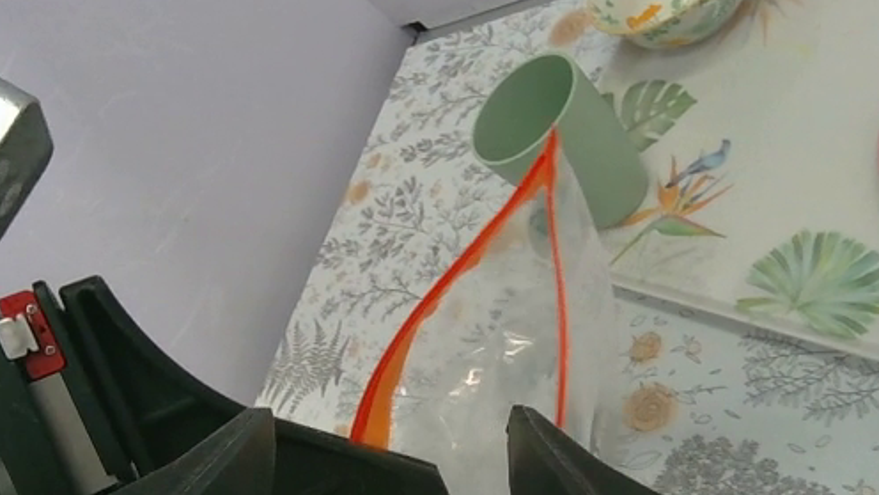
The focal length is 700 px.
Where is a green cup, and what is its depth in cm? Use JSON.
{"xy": [546, 93], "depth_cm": 44.0}
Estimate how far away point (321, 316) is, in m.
0.69
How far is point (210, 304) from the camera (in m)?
0.71
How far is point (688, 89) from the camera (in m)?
0.47
